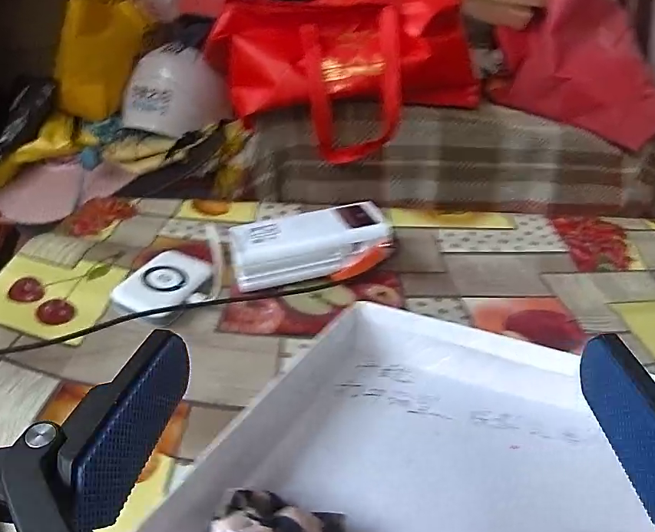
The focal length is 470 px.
The white box at (314,245) lies at roughly 17 inches from the camera.
Measured from the camera, the surface at (23,158) sits behind the surface at (523,315) by 12 inches.
The range from the camera to the white tray at (391,345) is 14 inches.
The distance of the white tray at (391,345) from the white box at (314,245) is about 5 inches.
